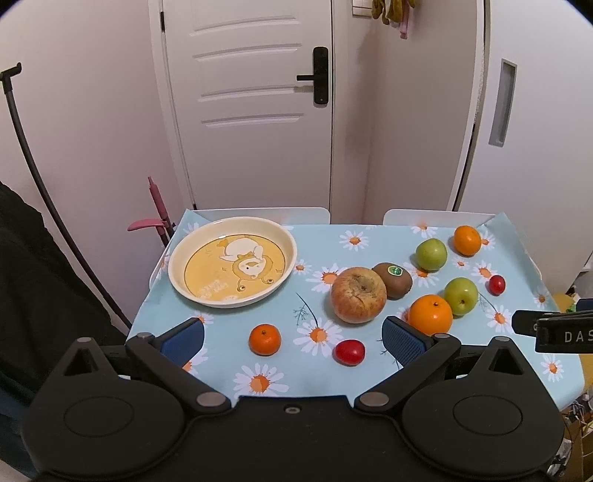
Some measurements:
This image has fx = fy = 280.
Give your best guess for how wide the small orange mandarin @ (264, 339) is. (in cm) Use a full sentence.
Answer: The real width of the small orange mandarin @ (264, 339) is roughly 3.9cm.
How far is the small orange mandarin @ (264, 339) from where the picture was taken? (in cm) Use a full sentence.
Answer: The distance from the camera to the small orange mandarin @ (264, 339) is 31.0cm.
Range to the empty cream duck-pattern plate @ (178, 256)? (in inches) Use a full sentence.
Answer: Looking through the camera, the empty cream duck-pattern plate @ (178, 256) is about 16.7in away.
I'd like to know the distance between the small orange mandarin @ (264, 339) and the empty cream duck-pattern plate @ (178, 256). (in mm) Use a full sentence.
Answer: The segment joining the small orange mandarin @ (264, 339) and the empty cream duck-pattern plate @ (178, 256) has a length of 215mm.
